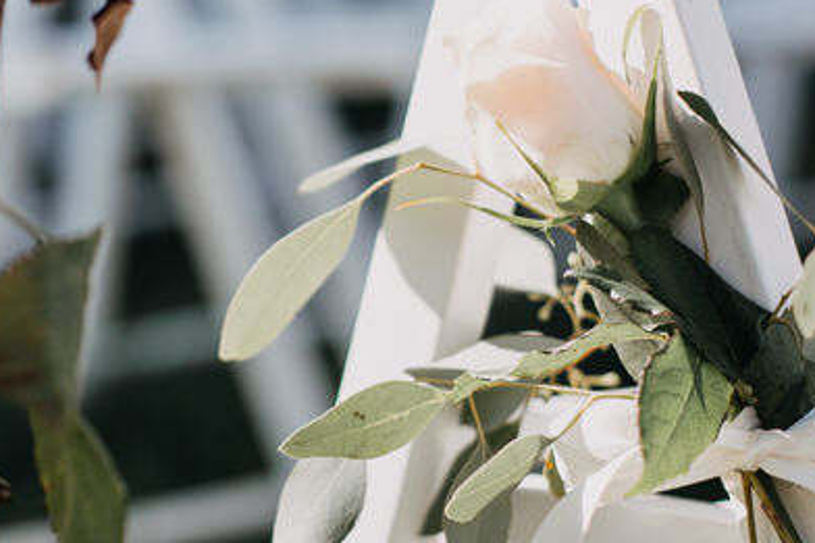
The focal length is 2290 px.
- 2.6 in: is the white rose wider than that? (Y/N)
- N.
